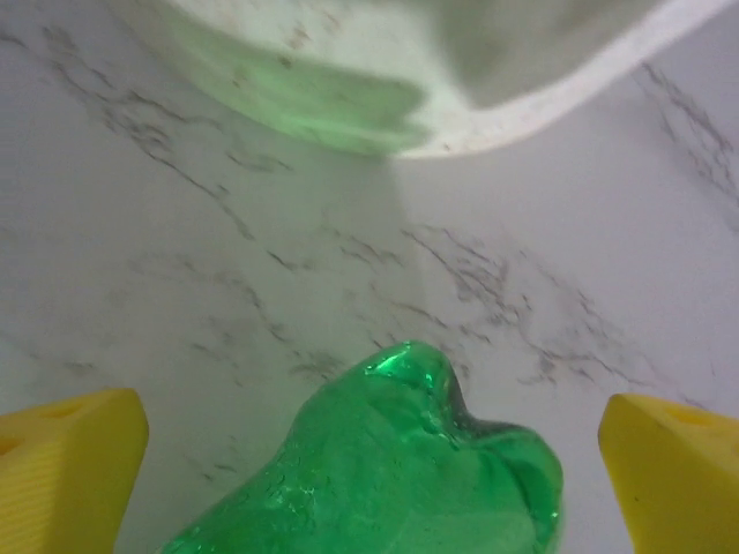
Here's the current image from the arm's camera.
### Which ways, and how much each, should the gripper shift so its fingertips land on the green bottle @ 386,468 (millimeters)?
3 mm to the right, 2 mm down and 11 mm back

